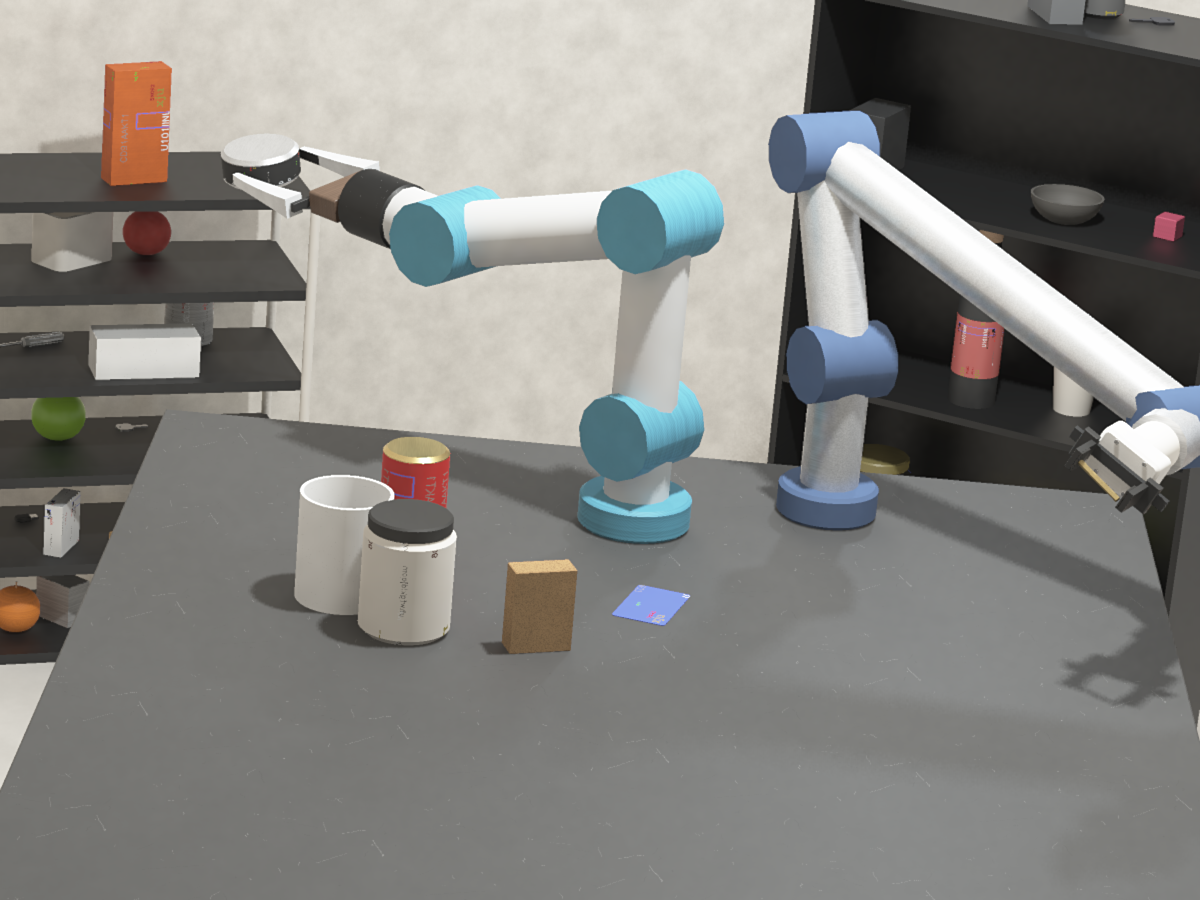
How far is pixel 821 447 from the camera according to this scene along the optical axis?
3.967m

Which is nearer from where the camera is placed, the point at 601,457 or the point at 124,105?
the point at 601,457

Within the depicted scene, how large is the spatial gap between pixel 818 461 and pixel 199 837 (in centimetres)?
100.5

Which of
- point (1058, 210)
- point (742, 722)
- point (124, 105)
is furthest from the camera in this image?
point (124, 105)

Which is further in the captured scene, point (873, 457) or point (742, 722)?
point (873, 457)

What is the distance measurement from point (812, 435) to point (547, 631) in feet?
1.594

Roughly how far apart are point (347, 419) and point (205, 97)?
0.594 meters

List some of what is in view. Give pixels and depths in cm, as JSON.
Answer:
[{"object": "jar", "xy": [407, 572], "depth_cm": 357.7}, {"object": "card", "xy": [651, 605], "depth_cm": 374.6}]

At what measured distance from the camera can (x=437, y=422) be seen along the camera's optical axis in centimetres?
619.2

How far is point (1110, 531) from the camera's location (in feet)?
13.247

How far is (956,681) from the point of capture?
11.925ft

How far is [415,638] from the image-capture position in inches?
141.83

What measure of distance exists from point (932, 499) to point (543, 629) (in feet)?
2.086

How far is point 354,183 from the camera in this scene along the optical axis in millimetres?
4014

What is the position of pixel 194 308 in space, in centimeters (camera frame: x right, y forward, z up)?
(-60.9, 574.9, 21.3)

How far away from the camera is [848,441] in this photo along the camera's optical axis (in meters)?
3.964

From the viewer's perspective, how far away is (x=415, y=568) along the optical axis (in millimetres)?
3576

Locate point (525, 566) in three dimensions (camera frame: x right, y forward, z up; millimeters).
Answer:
(-70, 3597, -109)
